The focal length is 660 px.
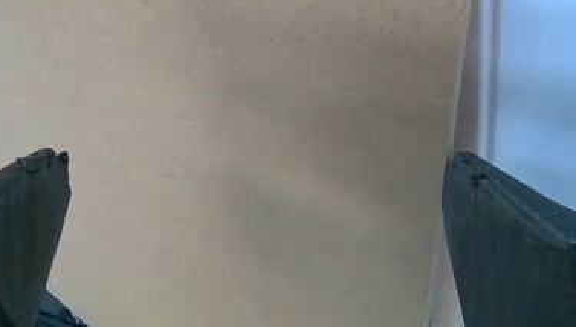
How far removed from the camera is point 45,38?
0.942ft

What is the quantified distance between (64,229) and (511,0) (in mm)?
258

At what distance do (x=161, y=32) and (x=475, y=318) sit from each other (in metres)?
0.160

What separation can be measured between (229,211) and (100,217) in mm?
90

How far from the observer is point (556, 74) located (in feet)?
0.587

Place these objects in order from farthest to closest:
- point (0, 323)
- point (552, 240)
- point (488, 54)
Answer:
point (488, 54), point (0, 323), point (552, 240)

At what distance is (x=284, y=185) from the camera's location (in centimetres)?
23.7

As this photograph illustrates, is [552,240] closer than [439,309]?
Yes

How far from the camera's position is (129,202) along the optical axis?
30.1 centimetres

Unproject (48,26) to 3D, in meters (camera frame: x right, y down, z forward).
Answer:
(-0.104, -0.059, 0.282)

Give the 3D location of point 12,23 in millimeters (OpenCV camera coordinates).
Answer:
(-126, -64, 297)

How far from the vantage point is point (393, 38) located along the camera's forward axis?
7.38 inches

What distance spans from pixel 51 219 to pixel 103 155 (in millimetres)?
160

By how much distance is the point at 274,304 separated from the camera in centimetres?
26.9

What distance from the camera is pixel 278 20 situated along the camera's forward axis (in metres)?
0.208

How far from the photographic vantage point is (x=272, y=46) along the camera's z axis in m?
0.213

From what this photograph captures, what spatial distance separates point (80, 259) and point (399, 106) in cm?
21.9

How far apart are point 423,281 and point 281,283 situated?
0.206ft

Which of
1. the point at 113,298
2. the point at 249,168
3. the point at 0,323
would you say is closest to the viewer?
the point at 0,323

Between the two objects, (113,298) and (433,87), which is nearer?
(433,87)

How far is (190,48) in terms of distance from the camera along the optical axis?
23.6 cm

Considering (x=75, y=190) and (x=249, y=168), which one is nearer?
(x=249, y=168)

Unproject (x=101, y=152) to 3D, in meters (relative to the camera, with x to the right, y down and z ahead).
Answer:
(-0.083, -0.006, 0.296)
